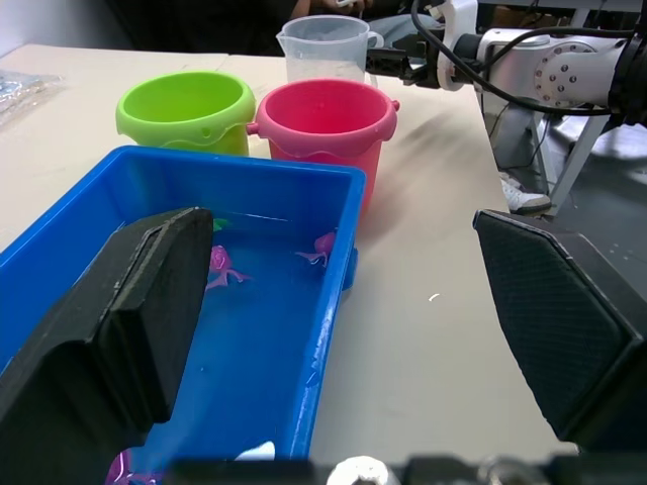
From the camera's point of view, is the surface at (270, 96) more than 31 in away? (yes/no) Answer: no
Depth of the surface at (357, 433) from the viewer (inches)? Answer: around 8.3 in
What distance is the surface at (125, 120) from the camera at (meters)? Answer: around 0.312 m
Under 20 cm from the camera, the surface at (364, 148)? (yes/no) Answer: no
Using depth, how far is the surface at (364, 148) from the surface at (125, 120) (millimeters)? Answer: around 189 mm
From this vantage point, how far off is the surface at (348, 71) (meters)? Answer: around 0.392 m
